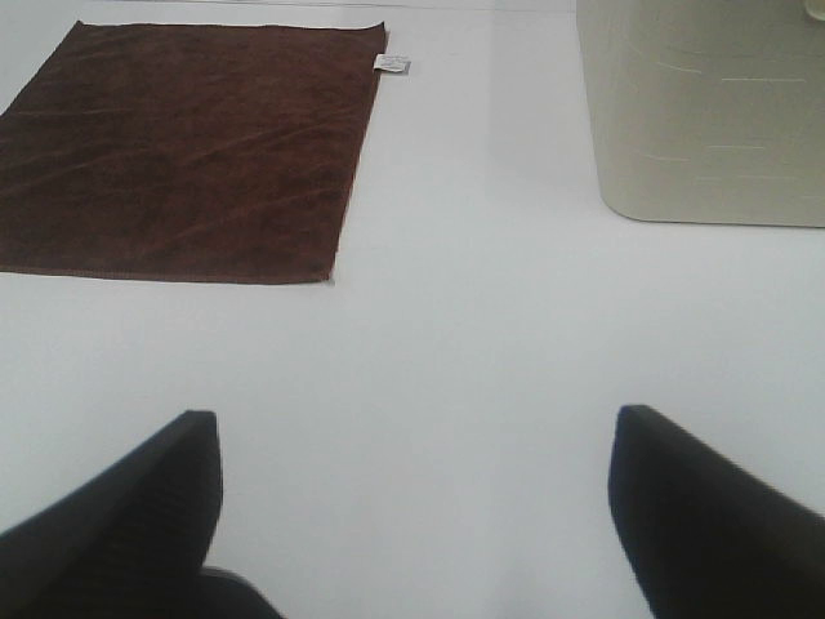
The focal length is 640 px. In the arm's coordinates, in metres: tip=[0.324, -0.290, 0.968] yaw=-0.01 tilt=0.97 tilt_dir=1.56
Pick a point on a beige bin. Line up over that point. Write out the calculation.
Beige bin: at (705, 89)
Going straight down, the gripper lands: below the picture
Error right in the picture ≈ 0.173 m
Error up in the picture ≈ 0.262 m
Picture right, in the arm's axes = (cos(yaw), sin(yaw)) = (cos(-0.01), sin(-0.01)) = (1.000, -0.010)
Picture up, in the arm's axes = (-sin(yaw), cos(yaw)) = (0.010, 1.000)
Move = error right * picture right + error up * picture up = 0.173 * (1.000, -0.010) + 0.262 * (0.010, 1.000) = (0.176, 0.260) m
Target = tip + move = (0.324, -0.290) + (0.176, 0.260) = (0.500, -0.030) m
Distance to move = sqrt(0.176^2 + 0.260^2) = 0.314 m
Lined up before the move (within 0.02 m)? 0.314 >= 0.02, so no
